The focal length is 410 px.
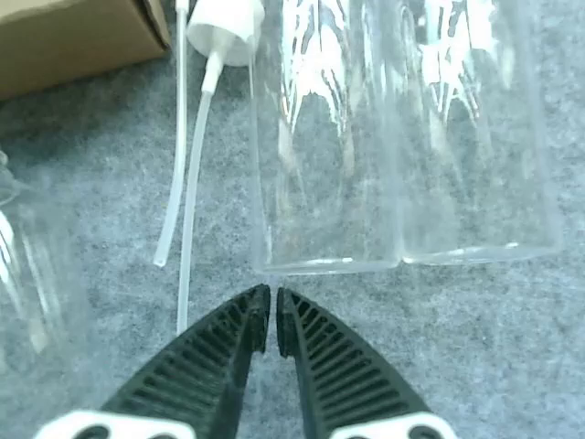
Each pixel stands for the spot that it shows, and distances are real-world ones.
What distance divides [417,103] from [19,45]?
127 mm

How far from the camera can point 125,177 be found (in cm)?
14.4

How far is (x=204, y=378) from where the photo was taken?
88mm

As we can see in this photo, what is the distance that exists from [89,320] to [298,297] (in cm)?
7.2

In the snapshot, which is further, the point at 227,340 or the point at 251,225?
the point at 251,225

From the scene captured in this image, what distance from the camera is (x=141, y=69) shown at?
0.150 metres

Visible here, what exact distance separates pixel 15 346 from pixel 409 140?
14.9 centimetres

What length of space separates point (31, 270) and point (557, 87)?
0.631ft

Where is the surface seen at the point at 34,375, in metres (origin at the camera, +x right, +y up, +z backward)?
(-0.088, -0.051, -0.134)

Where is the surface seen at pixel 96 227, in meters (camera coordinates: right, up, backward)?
(-0.071, -0.002, -0.141)

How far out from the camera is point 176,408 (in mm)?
81

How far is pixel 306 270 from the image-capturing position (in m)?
0.138

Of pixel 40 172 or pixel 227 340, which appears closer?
pixel 227 340

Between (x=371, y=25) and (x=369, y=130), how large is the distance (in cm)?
4.0

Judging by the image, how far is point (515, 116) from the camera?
0.145 meters

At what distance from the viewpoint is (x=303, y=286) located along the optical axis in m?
0.137

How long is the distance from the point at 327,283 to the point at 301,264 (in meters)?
0.011

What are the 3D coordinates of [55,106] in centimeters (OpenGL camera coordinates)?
(-8.9, 4.1, -14.8)

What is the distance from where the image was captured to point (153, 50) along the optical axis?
0.145 meters

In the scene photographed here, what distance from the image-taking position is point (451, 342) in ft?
0.439
